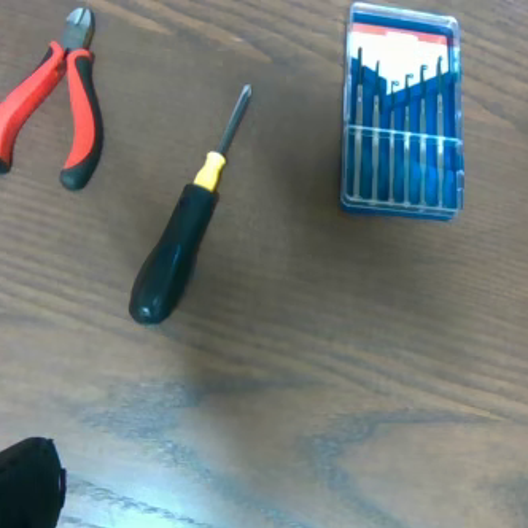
| distance camera to the screwdriver near (161, 280) | 10.2 in |
| lateral correction for the screwdriver near (161, 280) | left |
